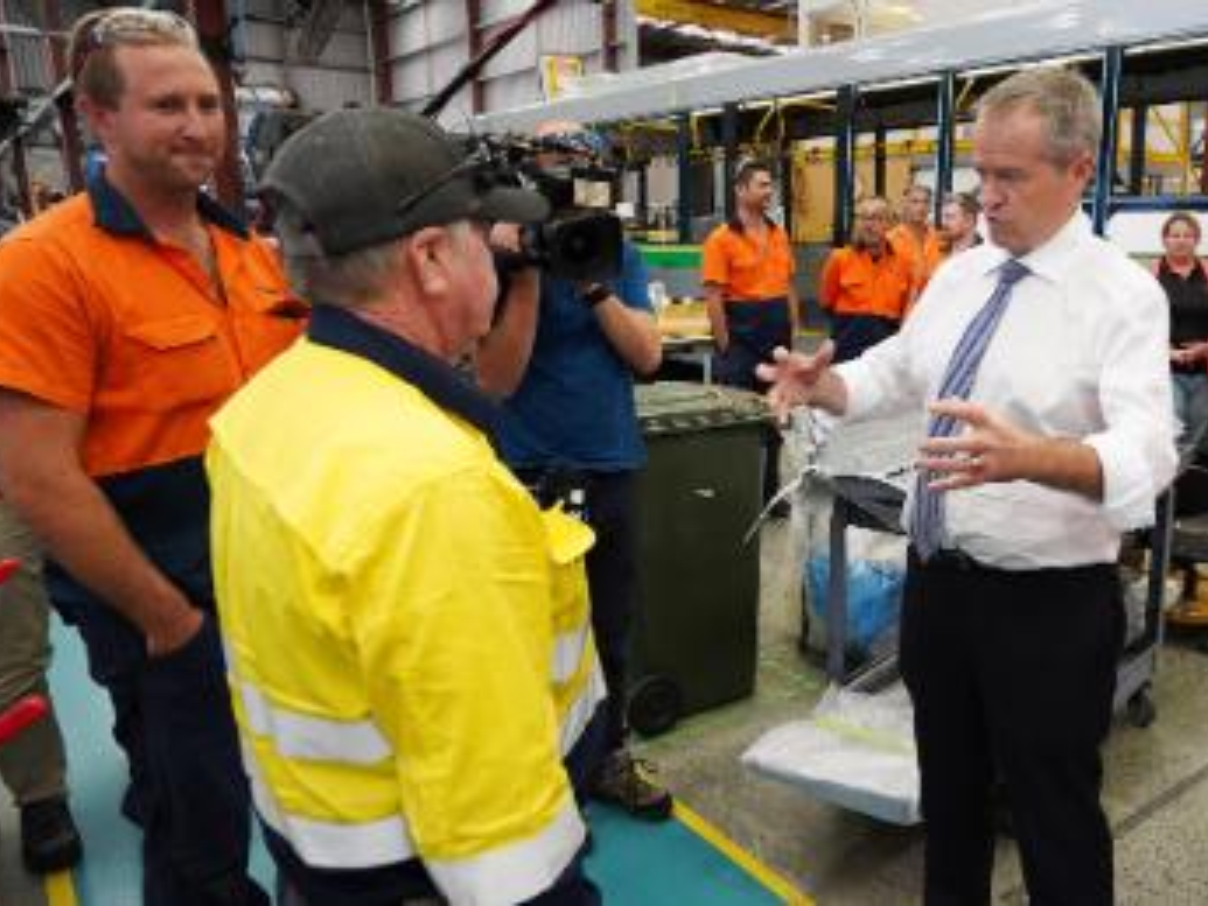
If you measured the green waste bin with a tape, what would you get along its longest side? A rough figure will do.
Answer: Approx. 1.0 metres
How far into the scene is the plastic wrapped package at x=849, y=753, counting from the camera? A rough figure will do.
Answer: Approx. 2.9 metres
